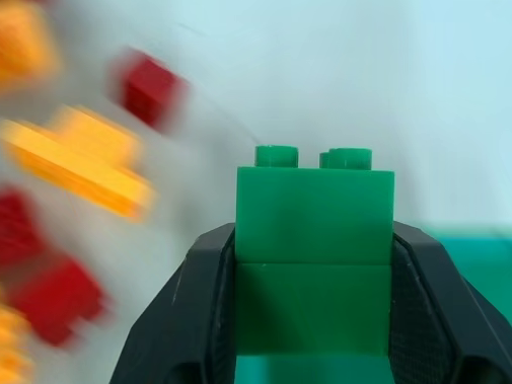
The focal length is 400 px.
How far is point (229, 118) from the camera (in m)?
0.22
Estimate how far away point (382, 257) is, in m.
0.08
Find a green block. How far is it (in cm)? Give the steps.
Location: (296, 309)
Edges: (312, 352), (313, 264)
Apparent size = sqrt((313 - 312)^2 + (352 - 264)^2) = 88 px
Real size ≈ 1.8 cm
Distance from the camera = focal length * real size / apparent size = 400 * 1.8 / 88 = 8.2 cm
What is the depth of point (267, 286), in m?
0.08
